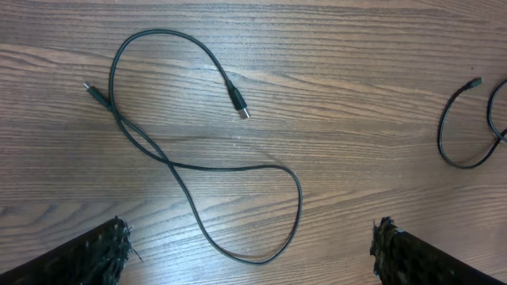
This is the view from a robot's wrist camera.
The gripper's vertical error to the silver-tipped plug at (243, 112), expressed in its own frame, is 3.2 cm down.
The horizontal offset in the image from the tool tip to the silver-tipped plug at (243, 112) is 1.3 cm left.
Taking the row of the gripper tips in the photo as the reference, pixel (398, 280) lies below it.
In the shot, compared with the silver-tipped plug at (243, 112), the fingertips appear lower.
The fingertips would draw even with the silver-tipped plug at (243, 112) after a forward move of 22.8 cm.
